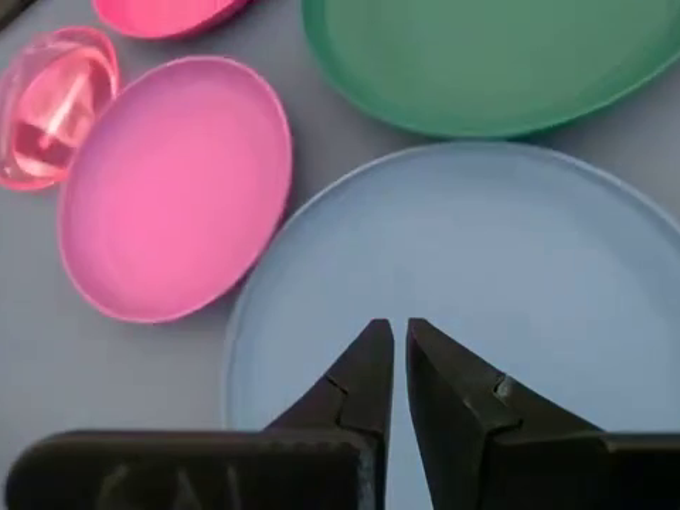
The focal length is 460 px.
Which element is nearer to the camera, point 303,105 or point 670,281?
point 670,281

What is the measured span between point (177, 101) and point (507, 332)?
0.27 m

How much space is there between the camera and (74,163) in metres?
0.34

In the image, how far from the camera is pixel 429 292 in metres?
0.25

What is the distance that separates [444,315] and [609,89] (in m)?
0.15

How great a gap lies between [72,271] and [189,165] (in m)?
0.11

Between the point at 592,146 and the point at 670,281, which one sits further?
the point at 592,146

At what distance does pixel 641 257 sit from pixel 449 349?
18.2 cm

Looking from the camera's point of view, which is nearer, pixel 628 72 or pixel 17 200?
pixel 628 72

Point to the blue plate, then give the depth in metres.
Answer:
(505, 285), 0.238 metres

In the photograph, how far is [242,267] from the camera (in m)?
0.29

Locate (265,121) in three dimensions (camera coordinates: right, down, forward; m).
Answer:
(-0.049, -0.088, 0.304)

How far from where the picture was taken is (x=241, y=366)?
27.2cm

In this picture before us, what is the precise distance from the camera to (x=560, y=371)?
22.0cm

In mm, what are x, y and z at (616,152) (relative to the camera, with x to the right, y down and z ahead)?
(148, -55, 241)

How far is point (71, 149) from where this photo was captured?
37.8 cm

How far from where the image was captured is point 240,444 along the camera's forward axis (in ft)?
0.11

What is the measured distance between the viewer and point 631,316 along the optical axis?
21.4 centimetres
